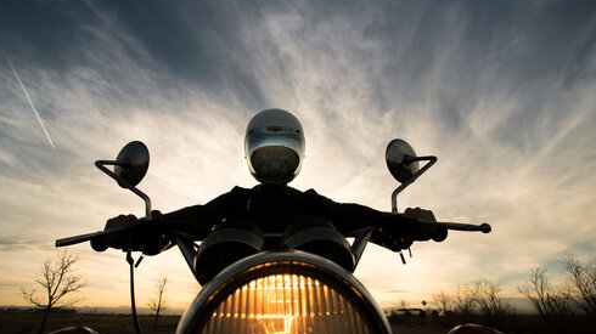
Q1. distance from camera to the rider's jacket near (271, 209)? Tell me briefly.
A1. The rider's jacket near (271, 209) sits 121.2 cm from the camera.

